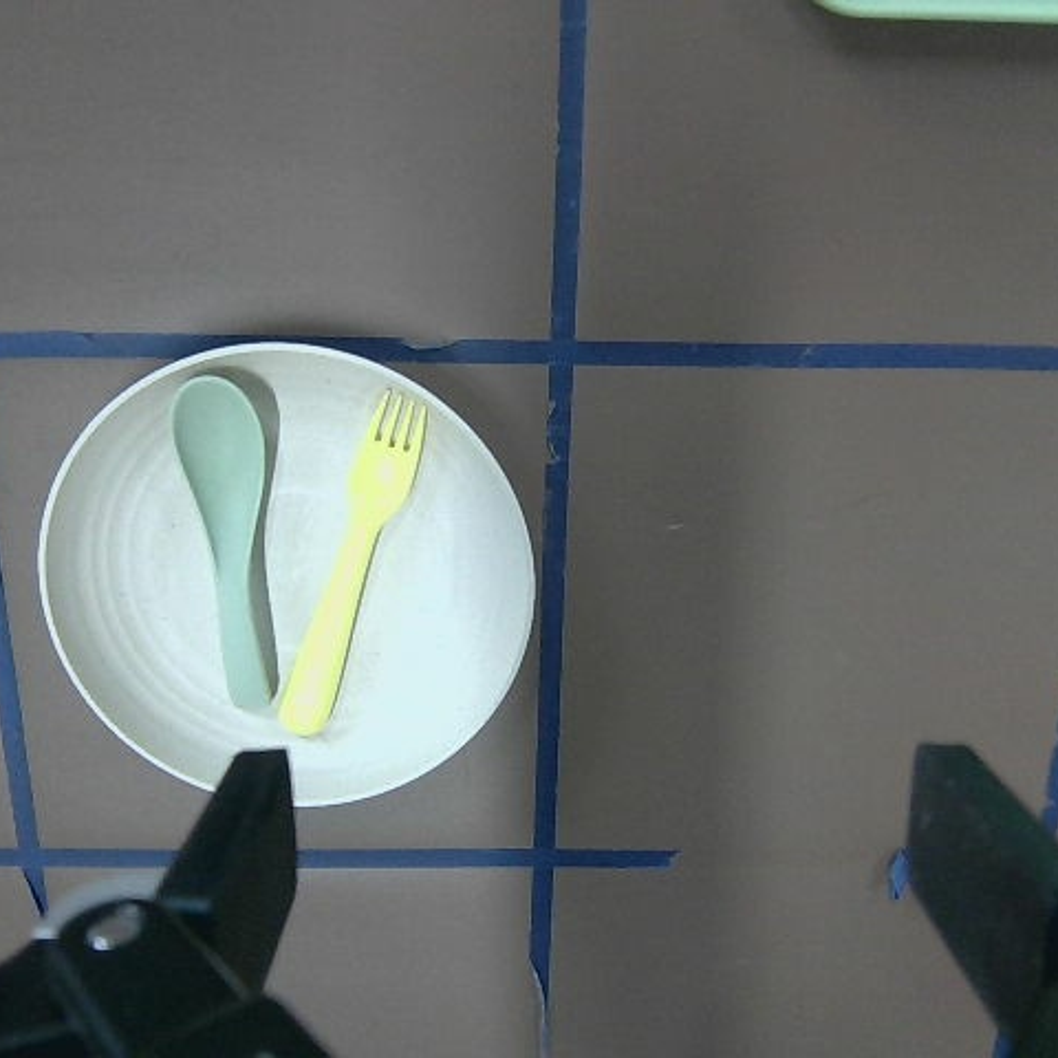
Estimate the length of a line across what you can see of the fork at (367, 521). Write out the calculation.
Actual size ≈ 15.5 cm
Edge pixels: (297, 732), (408, 399)
Apparent size = √((408 - 297)² + (732 - 399)²) = 351 px
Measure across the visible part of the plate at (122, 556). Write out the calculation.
Actual size ≈ 20.2 cm
Edge pixels: (43, 529), (531, 614)
Apparent size = √((531 - 43)² + (614 - 529)²) = 495 px
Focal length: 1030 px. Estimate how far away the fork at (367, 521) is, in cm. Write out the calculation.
Depth = focal length · actual size / apparent size = 1030 · 15.5 / 351 = 45.5 cm
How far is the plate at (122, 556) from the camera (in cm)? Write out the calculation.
Depth = focal length · actual size / apparent size = 1030 · 20.2 / 495 = 42.0 cm
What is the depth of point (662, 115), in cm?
39.2
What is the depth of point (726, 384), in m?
0.42
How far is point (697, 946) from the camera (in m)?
0.50
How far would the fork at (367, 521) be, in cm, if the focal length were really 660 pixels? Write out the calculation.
Depth = focal length · actual size / apparent size = 660 · 15.5 / 351 = 29.1 cm
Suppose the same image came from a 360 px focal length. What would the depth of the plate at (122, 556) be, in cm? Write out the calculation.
Depth = focal length · actual size / apparent size = 360 · 20.2 / 495 = 14.7 cm
